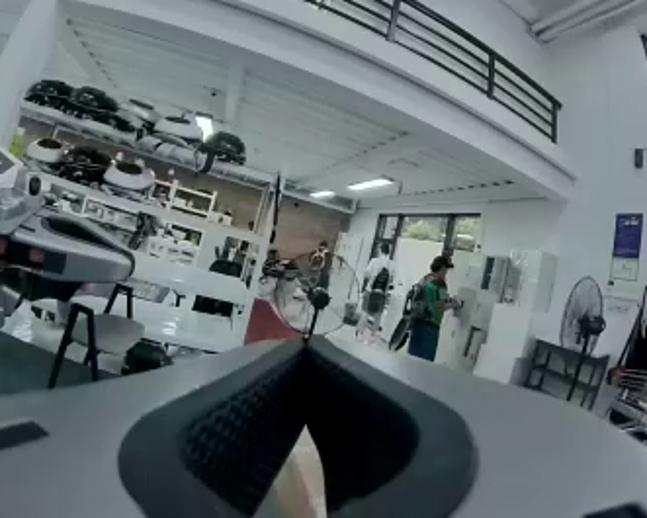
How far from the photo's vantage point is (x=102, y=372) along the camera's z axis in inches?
70.00

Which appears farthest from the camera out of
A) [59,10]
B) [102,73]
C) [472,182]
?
[472,182]

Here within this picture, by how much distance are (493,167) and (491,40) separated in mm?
1743

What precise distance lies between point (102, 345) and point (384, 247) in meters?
5.594

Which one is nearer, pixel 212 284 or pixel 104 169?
pixel 104 169

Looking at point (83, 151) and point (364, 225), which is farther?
point (364, 225)

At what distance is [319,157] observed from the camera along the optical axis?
470.3 cm

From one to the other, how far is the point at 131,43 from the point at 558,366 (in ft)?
18.207

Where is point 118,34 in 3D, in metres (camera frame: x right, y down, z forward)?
(-1.956, -2.024, 1.905)

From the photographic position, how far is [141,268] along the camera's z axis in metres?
2.073

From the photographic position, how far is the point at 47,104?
138.5 centimetres

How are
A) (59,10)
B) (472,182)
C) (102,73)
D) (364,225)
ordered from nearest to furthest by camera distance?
(59,10) → (102,73) → (472,182) → (364,225)

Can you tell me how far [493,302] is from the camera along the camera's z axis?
3402 millimetres

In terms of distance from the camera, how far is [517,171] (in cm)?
261.2

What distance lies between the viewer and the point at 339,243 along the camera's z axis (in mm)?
6794

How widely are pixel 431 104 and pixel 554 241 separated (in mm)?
2397

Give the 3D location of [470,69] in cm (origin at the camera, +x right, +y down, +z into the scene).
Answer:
(155.8, -188.6, 248.4)

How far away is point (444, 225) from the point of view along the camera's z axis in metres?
5.229

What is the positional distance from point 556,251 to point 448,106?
228.2 cm

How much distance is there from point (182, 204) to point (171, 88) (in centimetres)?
318.5

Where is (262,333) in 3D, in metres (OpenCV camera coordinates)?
(-0.592, 0.747, 2.941)

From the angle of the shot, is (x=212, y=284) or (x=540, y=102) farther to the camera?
(x=540, y=102)

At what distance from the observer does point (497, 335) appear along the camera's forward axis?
10.519ft
